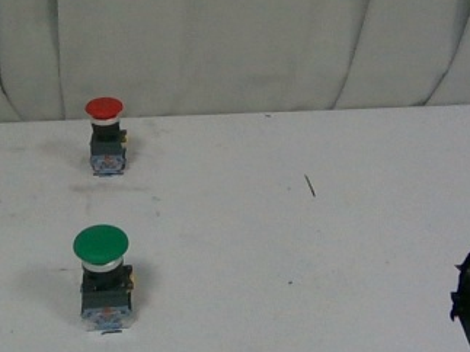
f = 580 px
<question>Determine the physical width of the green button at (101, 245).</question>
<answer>approximately 3.7 cm</answer>
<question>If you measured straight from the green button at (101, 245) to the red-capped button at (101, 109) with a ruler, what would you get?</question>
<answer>approximately 20.2 cm</answer>
